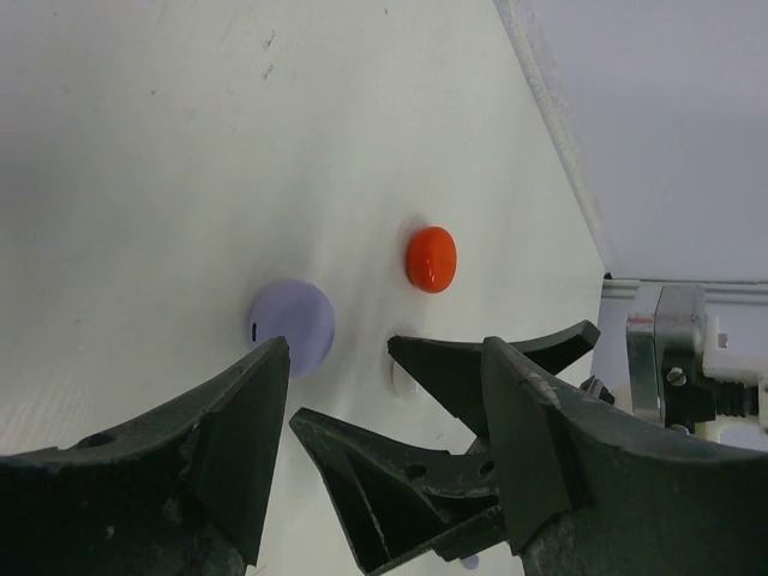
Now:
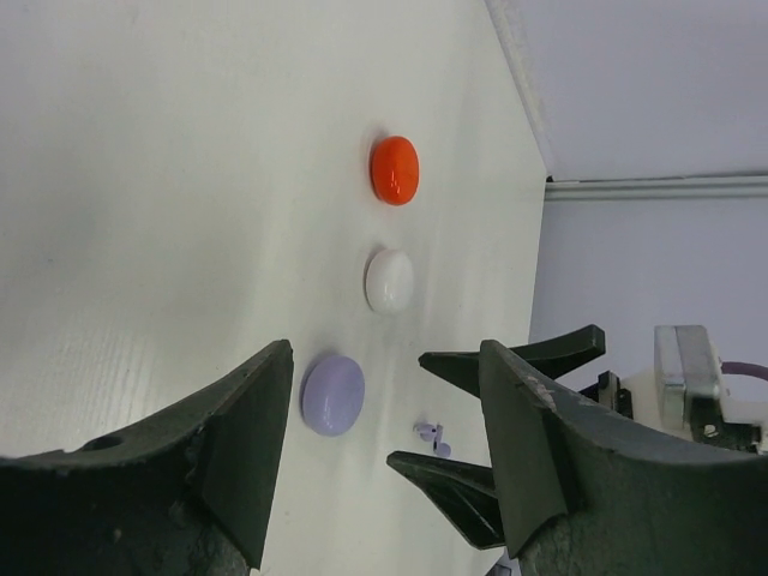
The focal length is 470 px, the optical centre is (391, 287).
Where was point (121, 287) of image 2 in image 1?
[141, 346]
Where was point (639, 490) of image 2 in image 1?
on the gripper
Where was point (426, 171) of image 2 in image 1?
[466, 260]
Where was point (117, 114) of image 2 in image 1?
[162, 193]
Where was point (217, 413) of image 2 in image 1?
on the gripper
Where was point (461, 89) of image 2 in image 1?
[509, 185]
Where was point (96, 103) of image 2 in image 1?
[146, 184]
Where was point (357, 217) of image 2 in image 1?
[387, 300]
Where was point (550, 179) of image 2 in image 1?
[608, 276]
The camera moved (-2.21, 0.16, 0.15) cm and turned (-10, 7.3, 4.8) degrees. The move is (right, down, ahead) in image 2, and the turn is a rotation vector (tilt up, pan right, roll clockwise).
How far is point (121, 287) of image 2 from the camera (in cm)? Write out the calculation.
Same point in image 1: (141, 346)
Lens distortion: small
With the camera's turn undone = (141, 346) rotated by (10, -7.3, -4.8) degrees = (64, 290)
Shift in x = 64 − 121 = -57 px
Pixels from centre = 64 − 391 = -327 px
Depth = (focal length × move right − pixels from centre × move ahead) ÷ shift = (470 × (-2.21) − (-327) × 0.15) ÷ (-57) = (-1038.7 − (-49.05)) ÷ (-57) = -989.65 ÷ (-57) = 17.4 cm
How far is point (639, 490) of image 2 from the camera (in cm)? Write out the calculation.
Same point in image 1: it moves with the camera, so can't triangulate
Depth by eye ≈ 5.2 cm
